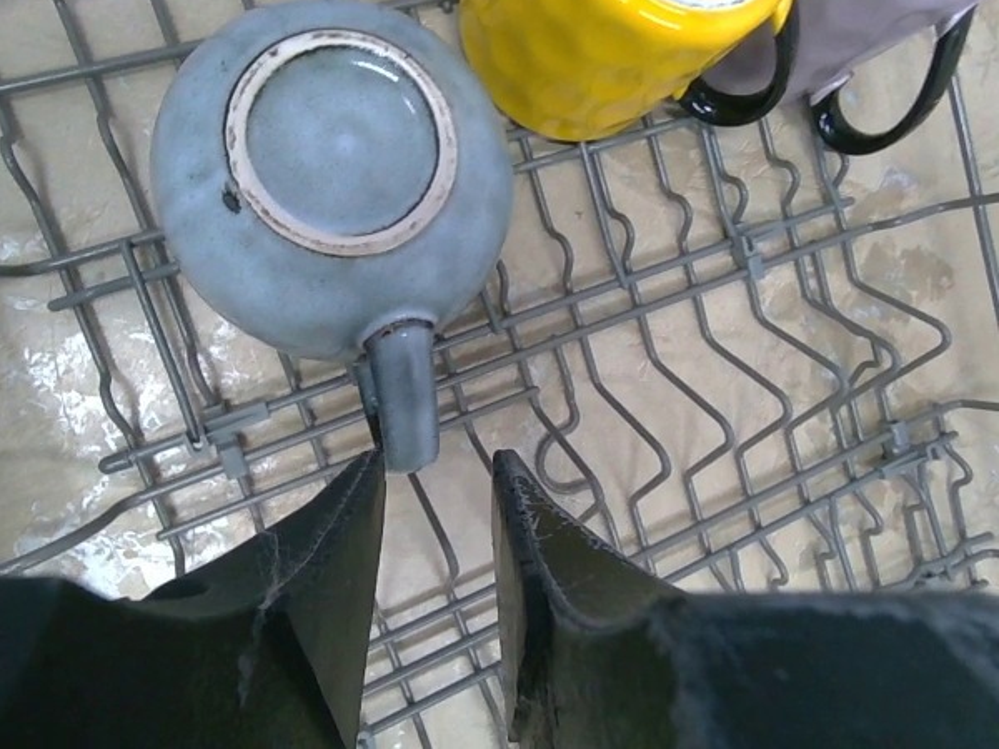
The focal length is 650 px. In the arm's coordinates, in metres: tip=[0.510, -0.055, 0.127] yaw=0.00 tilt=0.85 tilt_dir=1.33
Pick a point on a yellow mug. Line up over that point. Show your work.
Yellow mug: at (578, 37)
Where the gripper would land: (436, 462)
Error right in the image: about 0.049 m
Error up in the image: about 0.118 m
Image right, in the arm's axes = (cos(yaw), sin(yaw)) = (cos(0.00), sin(0.00)) = (1.000, 0.000)
Image up, in the arm's axes = (-sin(yaw), cos(yaw)) = (0.000, 1.000)
Move = error right * image right + error up * image up = 0.049 * (1.000, 0.000) + 0.118 * (0.000, 1.000) = (0.049, 0.118) m
New position = tip + move = (0.510, -0.055) + (0.049, 0.118) = (0.559, 0.063) m
Length of the move = sqrt(0.049^2 + 0.118^2) = 0.128 m
Lined up already (within 0.02 m)? 0.128 >= 0.02, so no
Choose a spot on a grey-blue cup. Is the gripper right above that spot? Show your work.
Grey-blue cup: at (330, 165)
Where the gripper would land: (436, 462)
Error right in the image: about -0.023 m
Error up in the image: about 0.069 m
Image right, in the arm's axes = (cos(yaw), sin(yaw)) = (cos(0.00), sin(0.00)) = (1.000, 0.000)
Image up, in the arm's axes = (-sin(yaw), cos(yaw)) = (0.000, 1.000)
Move = error right * image right + error up * image up = -0.023 * (1.000, 0.000) + 0.069 * (0.000, 1.000) = (-0.023, 0.069) m
New position = tip + move = (0.510, -0.055) + (-0.023, 0.069) = (0.487, 0.014) m
Length of the move = sqrt((-0.023)^2 + 0.069^2) = 0.073 m
Lined up (within 0.02 m)? 0.073 >= 0.02, so no
